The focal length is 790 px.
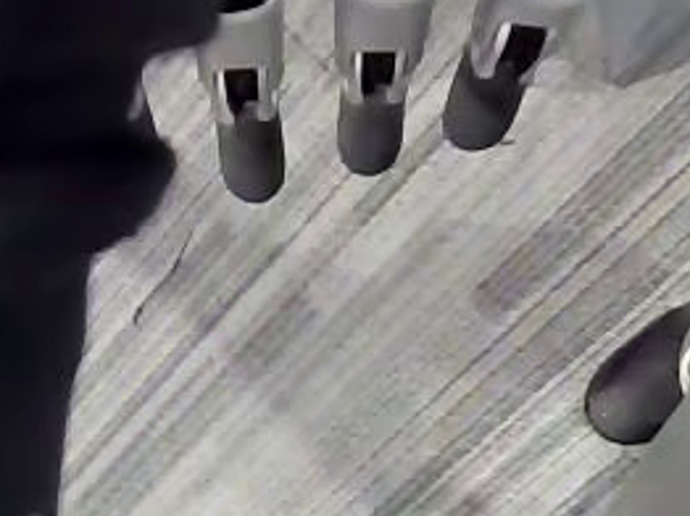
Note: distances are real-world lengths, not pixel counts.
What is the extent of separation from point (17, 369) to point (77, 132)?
0.064ft

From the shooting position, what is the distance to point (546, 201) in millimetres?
645

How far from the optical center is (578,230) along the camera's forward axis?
63.6 cm

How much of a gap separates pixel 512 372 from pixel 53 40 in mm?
619

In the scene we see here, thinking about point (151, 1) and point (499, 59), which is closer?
point (151, 1)

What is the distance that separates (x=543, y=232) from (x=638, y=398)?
0.472ft

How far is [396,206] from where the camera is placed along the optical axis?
683 mm

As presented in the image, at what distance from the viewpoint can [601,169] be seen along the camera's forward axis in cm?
63.3

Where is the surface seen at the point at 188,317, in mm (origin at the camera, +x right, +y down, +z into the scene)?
(-150, 57, 744)

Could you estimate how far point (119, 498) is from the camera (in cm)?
75.6

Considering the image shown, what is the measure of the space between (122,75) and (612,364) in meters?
0.603

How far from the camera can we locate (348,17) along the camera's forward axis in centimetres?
15.3

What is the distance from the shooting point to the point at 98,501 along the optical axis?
765mm

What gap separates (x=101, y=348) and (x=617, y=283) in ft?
1.566

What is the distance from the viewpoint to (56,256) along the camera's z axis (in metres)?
0.060

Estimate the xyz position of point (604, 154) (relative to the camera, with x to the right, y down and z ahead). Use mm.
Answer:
(193, -76, 633)

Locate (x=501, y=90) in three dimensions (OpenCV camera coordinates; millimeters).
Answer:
(32, -34, 175)

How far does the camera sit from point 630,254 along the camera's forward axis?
2.044 ft

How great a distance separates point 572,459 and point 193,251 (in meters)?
0.379

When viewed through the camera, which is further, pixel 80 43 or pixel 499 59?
pixel 499 59
